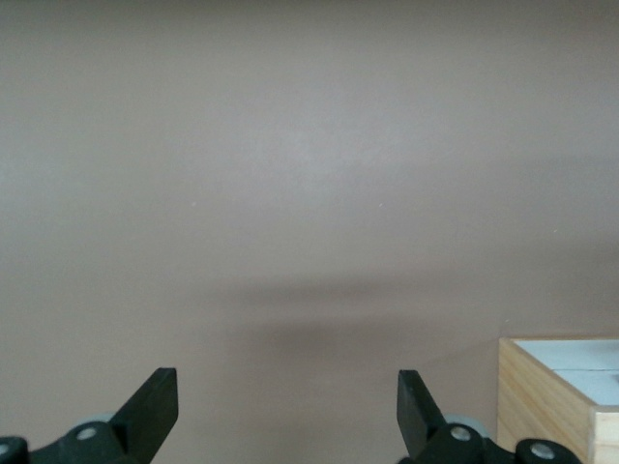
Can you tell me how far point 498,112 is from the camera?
1.754 feet

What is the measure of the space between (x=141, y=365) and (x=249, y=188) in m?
0.330

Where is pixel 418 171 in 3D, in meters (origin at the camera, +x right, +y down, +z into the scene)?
(0.154, -0.094, 0.547)

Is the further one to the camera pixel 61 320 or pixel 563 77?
pixel 61 320

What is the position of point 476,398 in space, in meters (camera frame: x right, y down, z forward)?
(0.254, 0.253, 0.578)

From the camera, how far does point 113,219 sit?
570mm

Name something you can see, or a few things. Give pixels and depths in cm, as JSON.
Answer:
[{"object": "box", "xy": [542, 396], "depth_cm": 45.2}]

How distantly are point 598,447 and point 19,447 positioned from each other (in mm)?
470

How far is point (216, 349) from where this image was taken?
1.915 ft

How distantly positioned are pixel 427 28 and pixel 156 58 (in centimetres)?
39.3

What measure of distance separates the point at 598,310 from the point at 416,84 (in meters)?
0.433

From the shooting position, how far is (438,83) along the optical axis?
1.745 ft

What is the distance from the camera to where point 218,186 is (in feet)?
1.836

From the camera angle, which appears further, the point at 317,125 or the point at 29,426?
the point at 29,426

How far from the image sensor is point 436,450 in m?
0.098

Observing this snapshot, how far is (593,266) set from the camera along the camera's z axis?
1.807 ft

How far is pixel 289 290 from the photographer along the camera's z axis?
1.875 ft
